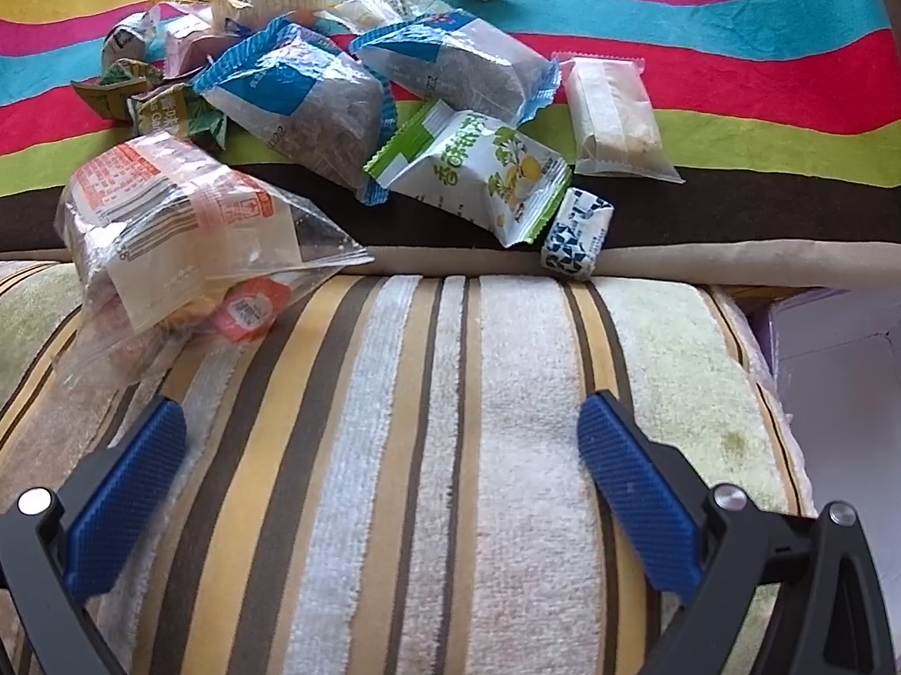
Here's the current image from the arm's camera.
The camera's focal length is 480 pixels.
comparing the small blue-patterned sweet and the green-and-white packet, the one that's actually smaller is the small blue-patterned sweet.
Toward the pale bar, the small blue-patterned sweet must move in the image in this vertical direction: up.
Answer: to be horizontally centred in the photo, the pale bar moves left.
